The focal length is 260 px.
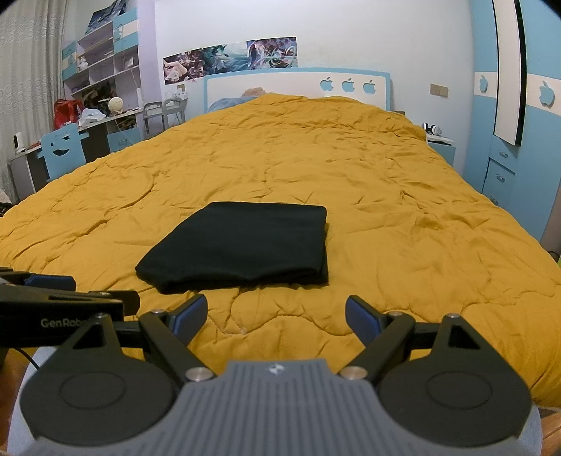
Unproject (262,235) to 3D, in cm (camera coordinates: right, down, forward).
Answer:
(-1.9, -0.1, 37.0)

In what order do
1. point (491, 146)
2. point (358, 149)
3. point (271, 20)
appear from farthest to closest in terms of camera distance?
point (271, 20) > point (491, 146) > point (358, 149)

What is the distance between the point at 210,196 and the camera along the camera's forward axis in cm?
61.6

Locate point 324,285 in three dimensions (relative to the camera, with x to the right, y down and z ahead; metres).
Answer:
(0.055, 0.056, 0.291)

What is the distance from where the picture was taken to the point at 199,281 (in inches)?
11.67

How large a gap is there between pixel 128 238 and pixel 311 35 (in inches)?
84.86

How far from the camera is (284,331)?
23.6 cm

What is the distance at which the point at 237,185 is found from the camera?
66.9 centimetres

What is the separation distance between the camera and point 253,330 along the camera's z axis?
0.795ft

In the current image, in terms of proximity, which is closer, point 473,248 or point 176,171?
point 473,248

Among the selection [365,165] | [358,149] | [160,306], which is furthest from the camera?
[358,149]

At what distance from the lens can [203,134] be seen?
127.9 centimetres

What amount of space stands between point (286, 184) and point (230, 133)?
83.2cm

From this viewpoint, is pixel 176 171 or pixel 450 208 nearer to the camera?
pixel 450 208

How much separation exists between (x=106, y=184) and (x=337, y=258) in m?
0.797

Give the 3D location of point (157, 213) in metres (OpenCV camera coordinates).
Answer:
(-0.253, -0.049, 0.518)

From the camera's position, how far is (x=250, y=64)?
6.202 ft

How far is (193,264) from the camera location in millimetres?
315

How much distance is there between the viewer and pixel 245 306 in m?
0.264

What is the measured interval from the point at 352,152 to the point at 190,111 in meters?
1.887

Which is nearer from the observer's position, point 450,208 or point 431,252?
point 431,252

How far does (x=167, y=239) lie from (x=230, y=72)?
214.3cm

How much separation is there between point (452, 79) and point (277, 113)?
63.56 inches
